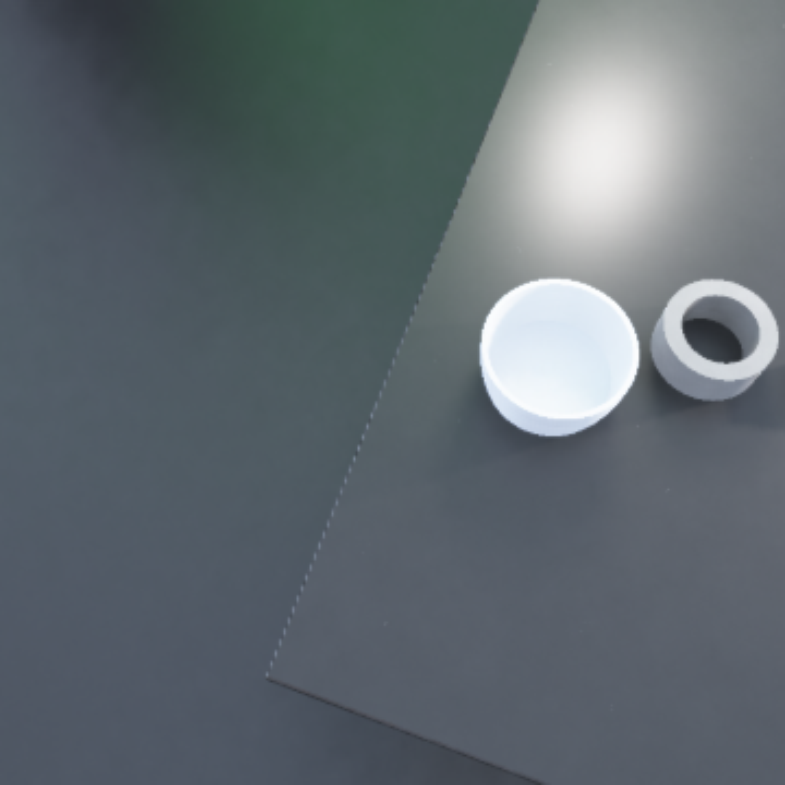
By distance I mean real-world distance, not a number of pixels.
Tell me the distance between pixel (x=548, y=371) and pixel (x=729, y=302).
approx. 7.6 in
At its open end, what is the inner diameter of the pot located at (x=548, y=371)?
approx. 5.4 in
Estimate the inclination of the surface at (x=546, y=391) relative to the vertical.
approx. 90°
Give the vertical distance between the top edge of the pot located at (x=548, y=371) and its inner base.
approx. 2.4 in
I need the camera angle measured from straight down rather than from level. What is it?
approx. 24°
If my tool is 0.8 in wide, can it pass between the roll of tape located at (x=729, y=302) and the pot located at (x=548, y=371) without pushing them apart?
yes
